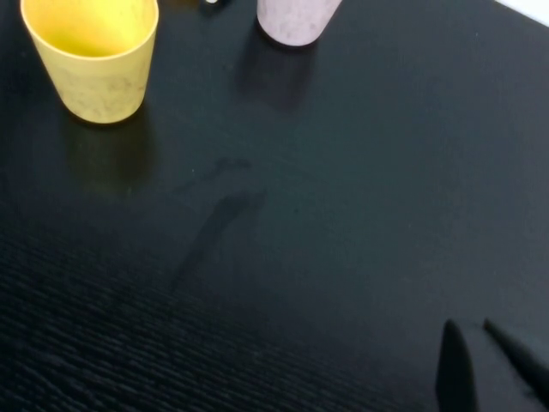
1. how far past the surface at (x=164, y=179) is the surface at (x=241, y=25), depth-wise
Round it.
8 cm.
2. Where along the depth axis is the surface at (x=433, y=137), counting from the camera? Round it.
45 cm.
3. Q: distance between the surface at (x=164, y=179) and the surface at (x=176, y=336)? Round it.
11 cm.
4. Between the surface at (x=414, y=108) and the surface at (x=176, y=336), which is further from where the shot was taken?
The surface at (x=414, y=108).
